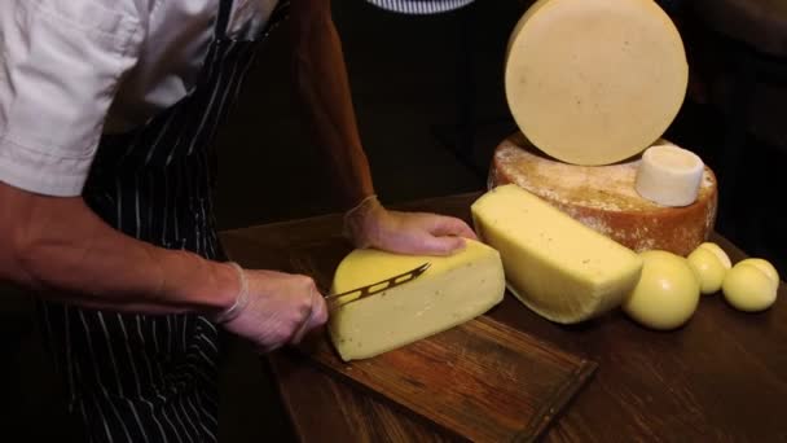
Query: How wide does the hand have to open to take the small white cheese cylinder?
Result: 0.09 m
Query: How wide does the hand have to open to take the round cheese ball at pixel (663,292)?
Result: 0.10 m
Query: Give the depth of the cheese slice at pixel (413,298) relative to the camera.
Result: 1.52 m
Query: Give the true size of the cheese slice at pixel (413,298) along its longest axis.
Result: 0.23 m
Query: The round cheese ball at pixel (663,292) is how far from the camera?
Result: 1.53 m
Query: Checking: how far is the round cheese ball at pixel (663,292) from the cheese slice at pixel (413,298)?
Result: 0.32 m
